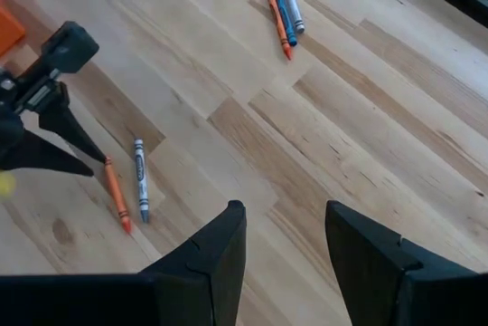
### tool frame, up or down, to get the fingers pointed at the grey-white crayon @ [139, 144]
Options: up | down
down

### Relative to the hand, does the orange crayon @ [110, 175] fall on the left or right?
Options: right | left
left

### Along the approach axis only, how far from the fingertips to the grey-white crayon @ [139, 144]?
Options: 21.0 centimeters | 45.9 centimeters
21.0 centimeters

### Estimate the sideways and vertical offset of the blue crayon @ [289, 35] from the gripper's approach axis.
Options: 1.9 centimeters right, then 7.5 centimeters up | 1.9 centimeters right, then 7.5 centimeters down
1.9 centimeters right, then 7.5 centimeters up

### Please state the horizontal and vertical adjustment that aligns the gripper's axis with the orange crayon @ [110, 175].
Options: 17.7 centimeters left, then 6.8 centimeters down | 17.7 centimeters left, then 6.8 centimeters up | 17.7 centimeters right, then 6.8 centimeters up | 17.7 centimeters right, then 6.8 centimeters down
17.7 centimeters left, then 6.8 centimeters down

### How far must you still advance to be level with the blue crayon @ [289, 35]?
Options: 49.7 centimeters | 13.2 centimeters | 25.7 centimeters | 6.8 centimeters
25.7 centimeters

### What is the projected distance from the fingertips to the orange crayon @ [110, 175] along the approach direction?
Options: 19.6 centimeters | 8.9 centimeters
19.6 centimeters

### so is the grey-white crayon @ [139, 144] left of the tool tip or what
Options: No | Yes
Yes

